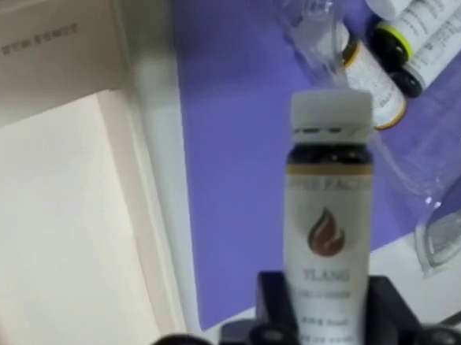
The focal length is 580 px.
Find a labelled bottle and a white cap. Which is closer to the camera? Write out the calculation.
Labelled bottle: pixel (403, 34), depth ≈ 28.0 cm
White cap: pixel (332, 113), depth ≈ 15.4 cm
Comparison: 15.4 < 28.0
Closer to the camera: white cap
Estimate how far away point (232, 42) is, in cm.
26.0
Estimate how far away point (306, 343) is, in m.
0.16
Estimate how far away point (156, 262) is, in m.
0.28
